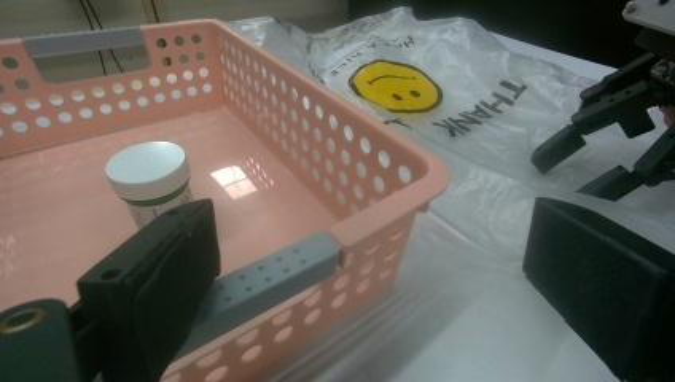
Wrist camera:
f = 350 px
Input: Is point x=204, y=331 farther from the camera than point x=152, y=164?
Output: no
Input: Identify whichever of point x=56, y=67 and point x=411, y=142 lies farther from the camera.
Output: point x=56, y=67
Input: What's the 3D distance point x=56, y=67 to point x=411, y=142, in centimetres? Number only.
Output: 149.5
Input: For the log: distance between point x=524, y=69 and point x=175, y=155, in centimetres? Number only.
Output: 40.3
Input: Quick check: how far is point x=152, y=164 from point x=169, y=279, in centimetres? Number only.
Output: 14.4
